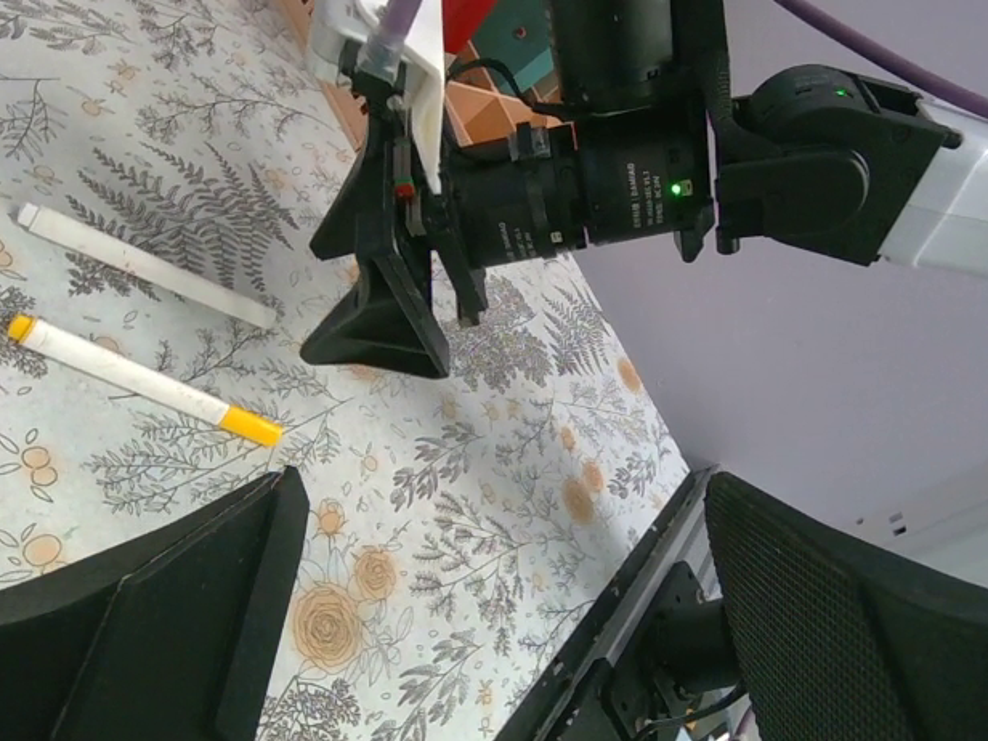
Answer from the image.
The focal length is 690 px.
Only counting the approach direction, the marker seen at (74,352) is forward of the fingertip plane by 4.5 inches.
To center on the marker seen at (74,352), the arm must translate left.
